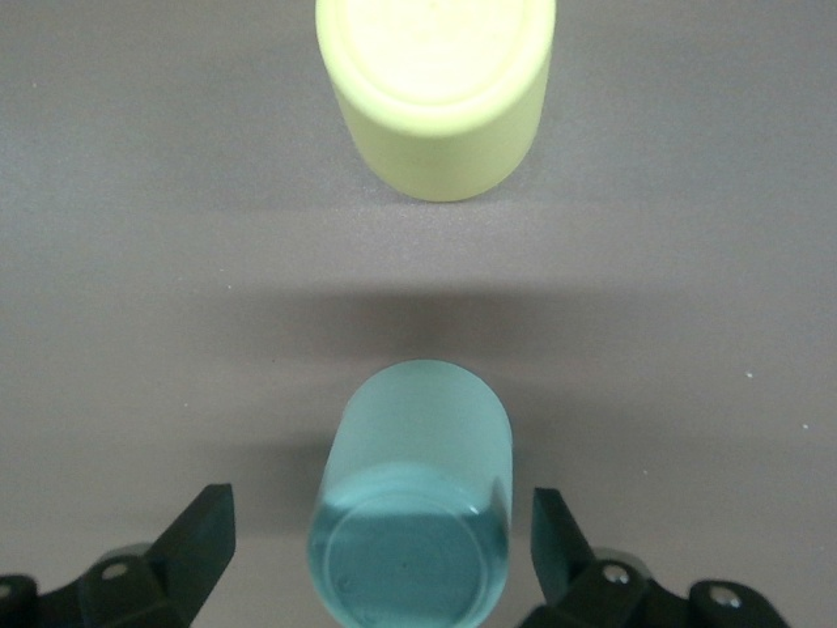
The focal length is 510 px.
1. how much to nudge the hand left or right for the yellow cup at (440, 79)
1.5 centimeters right.
